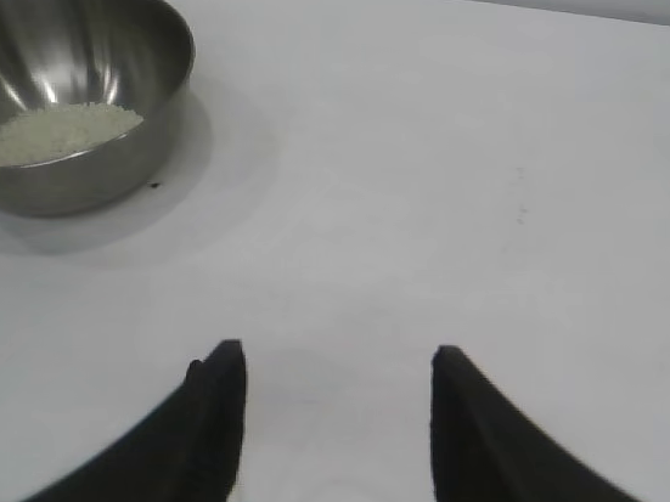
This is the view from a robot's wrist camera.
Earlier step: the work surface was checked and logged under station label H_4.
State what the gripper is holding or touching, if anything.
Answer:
The gripper doesn't appear to be holding or touching anything.
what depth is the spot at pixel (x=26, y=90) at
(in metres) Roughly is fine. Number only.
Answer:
0.42
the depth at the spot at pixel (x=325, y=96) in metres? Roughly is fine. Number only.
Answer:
0.46
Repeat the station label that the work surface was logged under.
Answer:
The work surface was logged under station label H_4.
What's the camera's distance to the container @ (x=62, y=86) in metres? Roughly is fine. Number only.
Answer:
0.43
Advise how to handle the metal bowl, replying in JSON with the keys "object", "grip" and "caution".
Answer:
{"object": "metal bowl", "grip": "pinch the rim with one finger inside and one outside", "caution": "keep it level and move slowly so the pale grains inside do not spill"}
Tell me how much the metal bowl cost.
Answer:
I can't tell what the bowl cost from a photo.
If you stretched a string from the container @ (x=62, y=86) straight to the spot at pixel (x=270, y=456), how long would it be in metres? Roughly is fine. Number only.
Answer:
0.29
